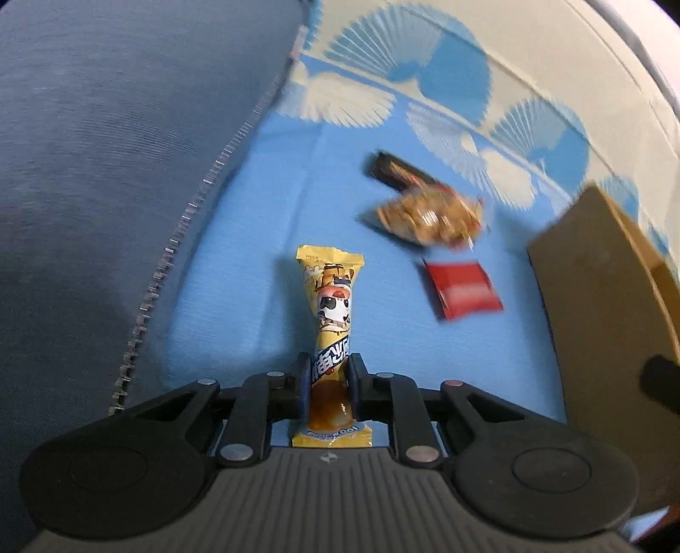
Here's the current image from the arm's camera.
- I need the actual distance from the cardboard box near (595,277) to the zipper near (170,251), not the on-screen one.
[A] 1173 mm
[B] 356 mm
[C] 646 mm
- B
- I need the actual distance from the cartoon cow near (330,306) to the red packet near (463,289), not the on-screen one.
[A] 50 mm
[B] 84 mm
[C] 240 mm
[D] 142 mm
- D
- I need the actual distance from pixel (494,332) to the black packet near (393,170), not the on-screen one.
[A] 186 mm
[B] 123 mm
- A
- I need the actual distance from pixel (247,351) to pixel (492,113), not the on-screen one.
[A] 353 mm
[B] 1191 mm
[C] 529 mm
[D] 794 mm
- C
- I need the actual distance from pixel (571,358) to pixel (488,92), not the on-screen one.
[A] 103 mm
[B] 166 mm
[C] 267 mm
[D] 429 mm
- D
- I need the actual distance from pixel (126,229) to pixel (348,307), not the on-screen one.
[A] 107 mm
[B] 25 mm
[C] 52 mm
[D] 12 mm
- A
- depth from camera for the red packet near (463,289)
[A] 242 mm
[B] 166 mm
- A
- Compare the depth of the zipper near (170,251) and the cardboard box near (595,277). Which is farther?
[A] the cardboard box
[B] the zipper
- A
